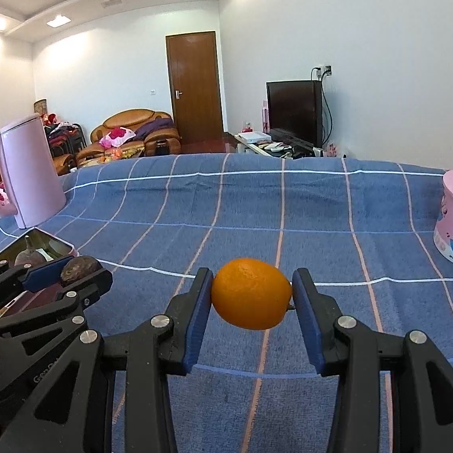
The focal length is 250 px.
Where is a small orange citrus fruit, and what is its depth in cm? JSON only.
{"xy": [251, 293], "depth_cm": 10.3}
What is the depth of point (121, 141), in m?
2.94
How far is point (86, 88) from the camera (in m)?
3.10
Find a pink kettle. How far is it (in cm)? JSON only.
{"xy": [44, 194], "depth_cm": 36.5}
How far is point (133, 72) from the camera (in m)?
3.31
